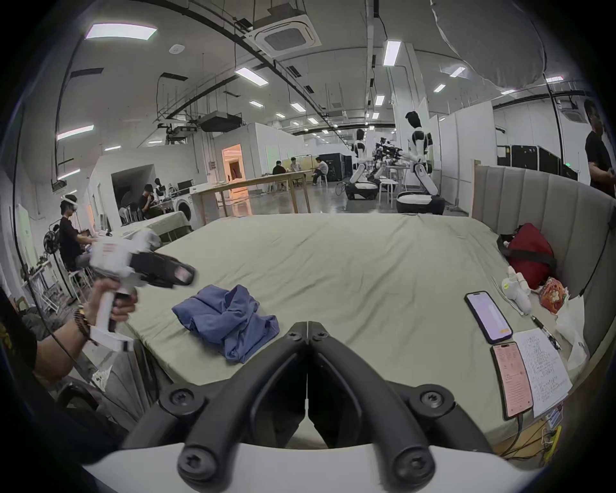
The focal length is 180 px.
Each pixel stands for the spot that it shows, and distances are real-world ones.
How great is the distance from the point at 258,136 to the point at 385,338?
25.962ft

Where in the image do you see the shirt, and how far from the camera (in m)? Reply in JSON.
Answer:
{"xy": [226, 316], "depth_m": 0.316}

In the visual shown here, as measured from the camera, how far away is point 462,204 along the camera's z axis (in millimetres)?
2345

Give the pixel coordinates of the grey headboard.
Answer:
(550, 201)

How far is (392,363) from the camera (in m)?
0.247

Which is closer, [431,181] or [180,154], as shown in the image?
[431,181]

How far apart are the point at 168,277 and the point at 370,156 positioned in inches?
155.35

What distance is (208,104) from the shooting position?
18.139 ft

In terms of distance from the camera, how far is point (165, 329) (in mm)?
341

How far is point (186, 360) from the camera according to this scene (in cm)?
26.8

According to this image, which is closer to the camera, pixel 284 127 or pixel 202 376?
pixel 202 376

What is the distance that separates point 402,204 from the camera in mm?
2266

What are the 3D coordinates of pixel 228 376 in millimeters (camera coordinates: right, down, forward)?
(-140, 229, 247)

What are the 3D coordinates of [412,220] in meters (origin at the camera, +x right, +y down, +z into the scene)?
(0.591, -0.151, 0.915)

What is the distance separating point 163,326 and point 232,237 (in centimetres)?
65.6

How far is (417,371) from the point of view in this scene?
0.717ft

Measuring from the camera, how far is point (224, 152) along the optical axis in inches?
270.67

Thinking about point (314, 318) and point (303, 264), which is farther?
point (303, 264)

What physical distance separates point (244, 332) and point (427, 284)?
1.506 feet

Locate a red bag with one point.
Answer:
(530, 253)
